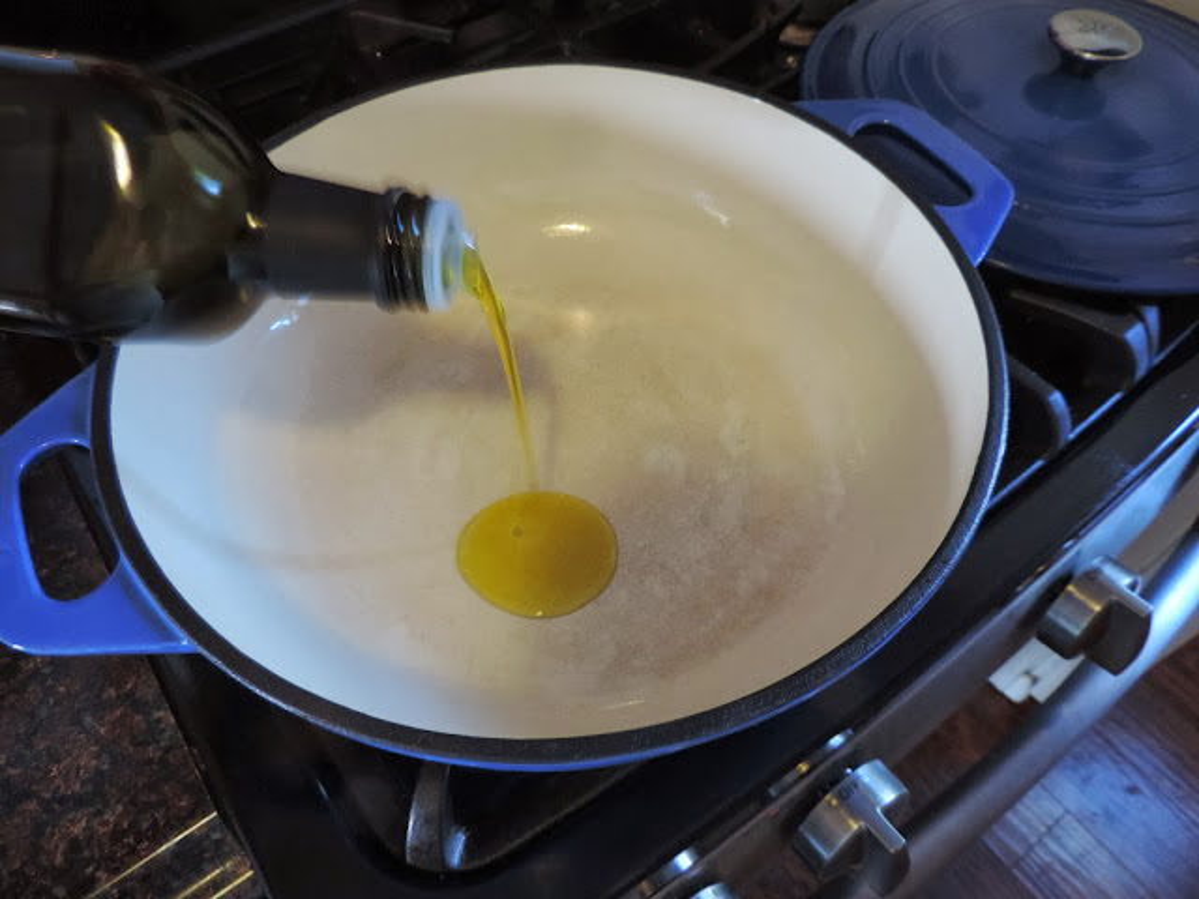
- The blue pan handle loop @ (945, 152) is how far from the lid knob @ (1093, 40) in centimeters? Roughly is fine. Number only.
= 10
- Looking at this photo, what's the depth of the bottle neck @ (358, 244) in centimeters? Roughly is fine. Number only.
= 41
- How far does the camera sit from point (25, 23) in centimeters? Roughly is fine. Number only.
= 51
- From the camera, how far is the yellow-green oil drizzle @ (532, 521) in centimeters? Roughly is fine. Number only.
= 50
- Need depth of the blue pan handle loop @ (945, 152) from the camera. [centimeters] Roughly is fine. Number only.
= 50
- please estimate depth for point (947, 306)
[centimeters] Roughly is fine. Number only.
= 47
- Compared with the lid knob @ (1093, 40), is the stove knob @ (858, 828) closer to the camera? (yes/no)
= yes
